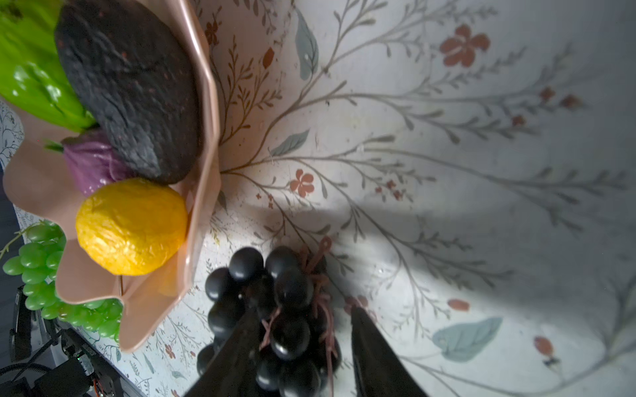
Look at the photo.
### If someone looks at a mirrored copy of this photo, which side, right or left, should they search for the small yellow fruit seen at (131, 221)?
right

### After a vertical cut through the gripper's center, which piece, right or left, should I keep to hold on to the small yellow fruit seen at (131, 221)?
left

